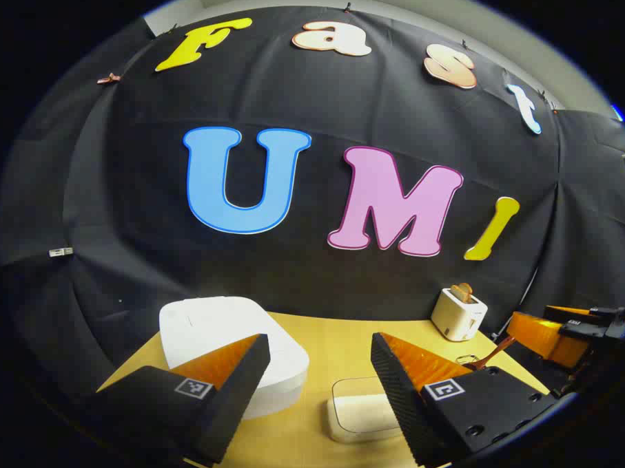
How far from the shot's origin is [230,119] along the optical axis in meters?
0.464

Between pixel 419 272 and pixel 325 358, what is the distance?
0.407 metres

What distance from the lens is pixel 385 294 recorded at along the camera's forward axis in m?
0.658

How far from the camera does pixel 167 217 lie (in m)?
0.565

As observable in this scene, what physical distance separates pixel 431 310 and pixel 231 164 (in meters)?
0.847

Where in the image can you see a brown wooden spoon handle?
(498, 349)

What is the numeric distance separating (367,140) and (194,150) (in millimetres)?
447

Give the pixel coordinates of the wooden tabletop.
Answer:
(322,343)

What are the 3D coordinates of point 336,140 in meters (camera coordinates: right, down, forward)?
(0.056, -0.255, 0.486)

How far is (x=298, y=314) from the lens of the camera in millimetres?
705

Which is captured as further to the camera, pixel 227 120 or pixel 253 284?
pixel 253 284

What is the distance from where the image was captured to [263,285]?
64.8cm

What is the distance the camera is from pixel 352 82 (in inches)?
16.80

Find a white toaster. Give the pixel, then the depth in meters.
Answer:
[459, 314], 0.542 meters

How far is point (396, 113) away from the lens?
0.452 metres

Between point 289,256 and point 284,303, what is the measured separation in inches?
7.70

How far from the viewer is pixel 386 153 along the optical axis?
19.36 inches

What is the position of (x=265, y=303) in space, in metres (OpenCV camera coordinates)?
(-0.154, 0.257, 0.675)

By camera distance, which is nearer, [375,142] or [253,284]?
[375,142]

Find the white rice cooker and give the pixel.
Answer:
(216, 321)
